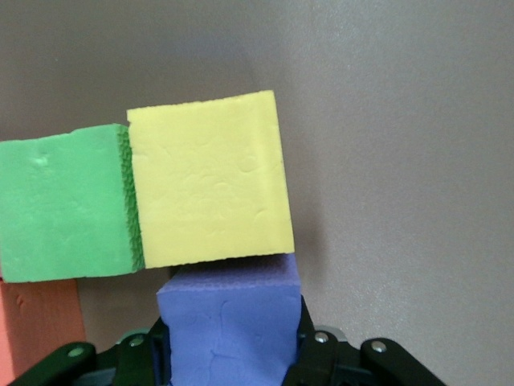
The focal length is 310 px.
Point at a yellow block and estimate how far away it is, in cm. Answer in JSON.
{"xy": [210, 176], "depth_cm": 12.1}
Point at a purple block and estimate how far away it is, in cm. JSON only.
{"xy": [230, 311], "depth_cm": 12.2}
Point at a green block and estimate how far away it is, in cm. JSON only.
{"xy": [70, 224], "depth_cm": 12.6}
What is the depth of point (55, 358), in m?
0.102
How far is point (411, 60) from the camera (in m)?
0.173
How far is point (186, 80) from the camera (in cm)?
18.4
